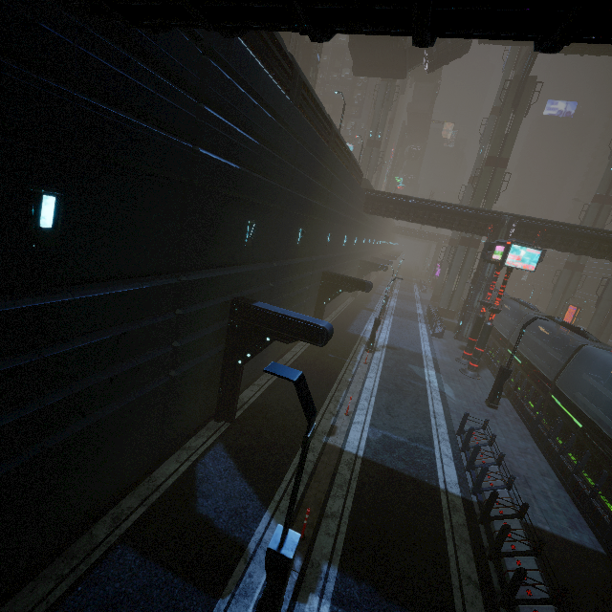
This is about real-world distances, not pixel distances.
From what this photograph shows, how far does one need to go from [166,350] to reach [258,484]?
504cm

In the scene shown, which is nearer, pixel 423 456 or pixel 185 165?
pixel 185 165

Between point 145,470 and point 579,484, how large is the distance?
15315 millimetres

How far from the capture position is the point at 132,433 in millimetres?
8016

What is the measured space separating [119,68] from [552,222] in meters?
31.6

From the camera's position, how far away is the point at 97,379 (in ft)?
20.7

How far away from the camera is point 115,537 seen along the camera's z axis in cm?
721

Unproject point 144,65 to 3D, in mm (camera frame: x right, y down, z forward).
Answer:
(-2886, -4307, 5480)

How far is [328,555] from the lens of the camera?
7.83 metres

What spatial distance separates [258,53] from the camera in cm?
929

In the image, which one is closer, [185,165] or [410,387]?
[185,165]

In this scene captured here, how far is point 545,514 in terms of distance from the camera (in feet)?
34.9

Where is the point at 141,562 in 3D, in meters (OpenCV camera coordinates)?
(-3.69, 5.74, 6.84)

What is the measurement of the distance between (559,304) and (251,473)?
51.2m

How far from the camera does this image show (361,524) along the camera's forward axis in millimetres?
8844

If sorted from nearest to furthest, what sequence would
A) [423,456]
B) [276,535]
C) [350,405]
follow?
[276,535], [423,456], [350,405]

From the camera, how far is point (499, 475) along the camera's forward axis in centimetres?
1099

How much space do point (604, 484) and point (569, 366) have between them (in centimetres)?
633

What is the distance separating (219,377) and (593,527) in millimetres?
13936

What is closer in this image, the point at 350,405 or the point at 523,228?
the point at 350,405

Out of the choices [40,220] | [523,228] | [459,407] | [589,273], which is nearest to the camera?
[40,220]

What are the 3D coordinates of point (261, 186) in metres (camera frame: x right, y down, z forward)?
(-1.52, -4.07, 10.45)

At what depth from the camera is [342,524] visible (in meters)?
8.73
